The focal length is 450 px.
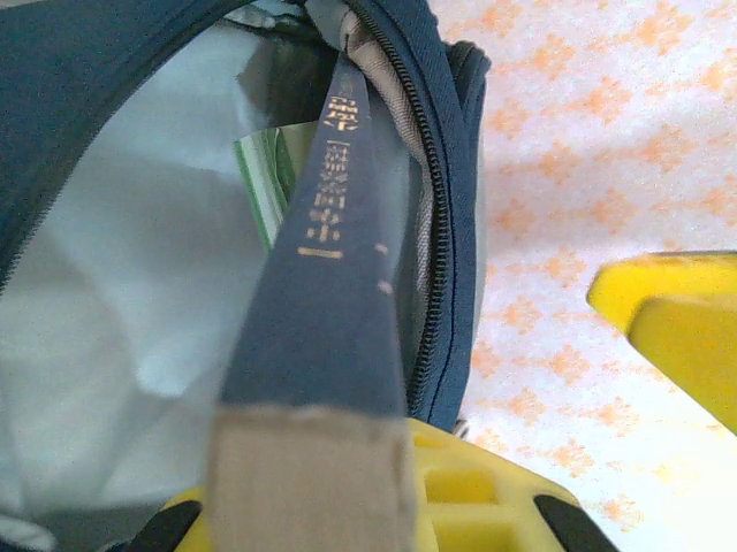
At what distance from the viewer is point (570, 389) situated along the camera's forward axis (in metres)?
0.643

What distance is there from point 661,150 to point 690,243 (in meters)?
0.119

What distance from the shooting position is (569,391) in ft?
2.115

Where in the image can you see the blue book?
(329, 288)

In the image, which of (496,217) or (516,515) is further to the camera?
(496,217)

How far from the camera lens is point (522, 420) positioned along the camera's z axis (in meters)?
0.687

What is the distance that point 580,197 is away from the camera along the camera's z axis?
1.979 feet

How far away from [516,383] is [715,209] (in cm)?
34.0

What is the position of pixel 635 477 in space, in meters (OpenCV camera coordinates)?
(0.373, 0.276, 0.615)

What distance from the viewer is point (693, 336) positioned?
115 millimetres

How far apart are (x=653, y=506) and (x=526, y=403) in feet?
0.670

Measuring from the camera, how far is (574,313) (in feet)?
2.059

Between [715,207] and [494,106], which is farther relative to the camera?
[494,106]

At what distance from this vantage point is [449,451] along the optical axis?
0.253 ft

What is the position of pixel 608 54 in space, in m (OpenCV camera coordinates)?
(0.309, -0.280, 0.564)

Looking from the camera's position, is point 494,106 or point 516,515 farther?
point 494,106

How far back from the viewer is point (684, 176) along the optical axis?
0.542 meters

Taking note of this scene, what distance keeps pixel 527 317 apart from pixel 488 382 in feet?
0.401
